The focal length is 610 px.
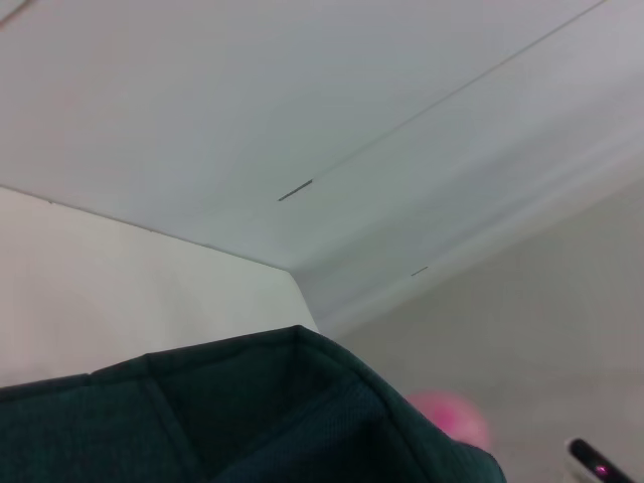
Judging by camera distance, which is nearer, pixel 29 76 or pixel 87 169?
pixel 29 76

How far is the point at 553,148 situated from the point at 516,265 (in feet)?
1.953

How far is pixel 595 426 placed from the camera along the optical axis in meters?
1.384

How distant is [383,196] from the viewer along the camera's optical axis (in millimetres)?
771

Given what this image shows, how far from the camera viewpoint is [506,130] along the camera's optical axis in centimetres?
73.3

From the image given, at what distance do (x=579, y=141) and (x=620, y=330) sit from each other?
0.654 meters

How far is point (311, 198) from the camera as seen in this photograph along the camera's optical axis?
0.679 m

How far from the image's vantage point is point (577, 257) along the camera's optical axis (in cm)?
139.2

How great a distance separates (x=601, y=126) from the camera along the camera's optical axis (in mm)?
873

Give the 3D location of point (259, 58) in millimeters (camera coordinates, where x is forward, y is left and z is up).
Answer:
(417, 38, 126)

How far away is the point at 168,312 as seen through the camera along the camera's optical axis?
541 millimetres

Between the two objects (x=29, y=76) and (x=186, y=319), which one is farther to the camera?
(x=186, y=319)

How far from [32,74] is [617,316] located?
1339mm

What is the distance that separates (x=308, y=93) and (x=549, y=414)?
1.187 meters

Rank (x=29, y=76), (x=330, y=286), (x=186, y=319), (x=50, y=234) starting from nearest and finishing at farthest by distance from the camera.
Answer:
(x=29, y=76) → (x=50, y=234) → (x=186, y=319) → (x=330, y=286)

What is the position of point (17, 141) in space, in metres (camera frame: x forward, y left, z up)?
(0.394, 0.189, 0.065)

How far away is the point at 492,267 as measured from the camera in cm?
144.2

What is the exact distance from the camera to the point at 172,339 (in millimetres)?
523

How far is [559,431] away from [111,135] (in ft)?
4.262

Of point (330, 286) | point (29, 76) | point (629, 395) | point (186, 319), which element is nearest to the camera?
point (29, 76)

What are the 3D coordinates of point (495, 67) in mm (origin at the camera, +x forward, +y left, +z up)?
(575, -167, 164)

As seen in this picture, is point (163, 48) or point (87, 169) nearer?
point (163, 48)

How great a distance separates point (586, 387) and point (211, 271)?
105.9cm
